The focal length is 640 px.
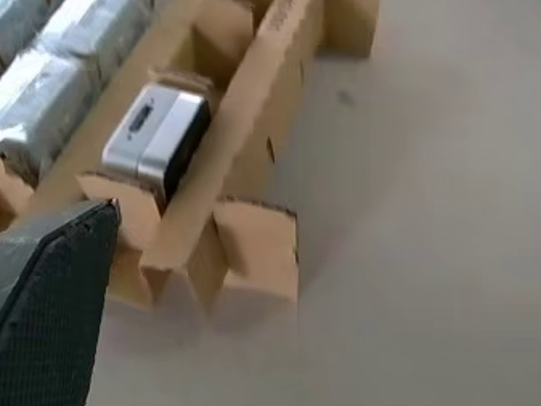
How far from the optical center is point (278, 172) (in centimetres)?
26.2

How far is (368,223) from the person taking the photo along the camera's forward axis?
239 mm

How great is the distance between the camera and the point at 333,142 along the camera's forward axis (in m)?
0.269

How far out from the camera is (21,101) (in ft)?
0.714

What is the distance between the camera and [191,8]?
27.0cm

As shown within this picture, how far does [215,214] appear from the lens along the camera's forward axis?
205 millimetres

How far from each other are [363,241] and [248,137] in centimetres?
5.7

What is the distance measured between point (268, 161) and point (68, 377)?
17.8cm

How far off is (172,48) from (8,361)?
0.204 meters

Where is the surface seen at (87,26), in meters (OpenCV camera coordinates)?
(-0.071, -0.069, 0.243)

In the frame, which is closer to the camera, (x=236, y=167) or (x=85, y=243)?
(x=85, y=243)

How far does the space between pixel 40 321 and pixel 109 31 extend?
194 mm

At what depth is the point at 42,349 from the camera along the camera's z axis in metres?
0.073

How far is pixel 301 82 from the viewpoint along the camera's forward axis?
0.283m

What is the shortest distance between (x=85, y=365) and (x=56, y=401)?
0.037ft

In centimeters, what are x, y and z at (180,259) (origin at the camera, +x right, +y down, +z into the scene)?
(-2.8, 1.7, 19.7)

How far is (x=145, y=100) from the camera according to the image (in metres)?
0.217

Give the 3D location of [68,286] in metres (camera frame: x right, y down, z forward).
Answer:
(-0.026, 0.011, 0.082)

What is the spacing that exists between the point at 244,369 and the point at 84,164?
87 mm

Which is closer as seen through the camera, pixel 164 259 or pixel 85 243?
pixel 85 243
